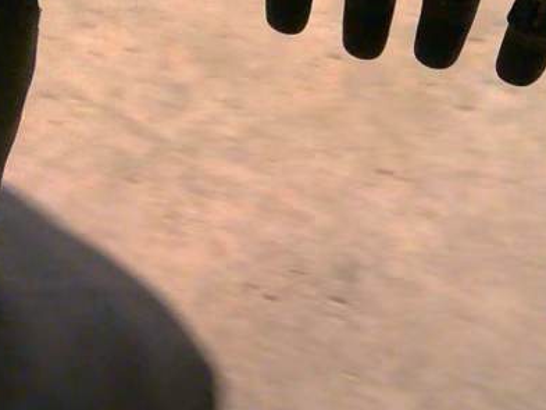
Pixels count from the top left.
| depth at pixel (366, 284) | 0.575 meters |
| viewer distance to pixel (357, 205) | 0.579 meters |
| pixel (409, 217) distance to camera | 0.579 meters |
| pixel (45, 74) camera distance | 0.581 meters |
| depth to pixel (224, 407) | 0.567 meters |
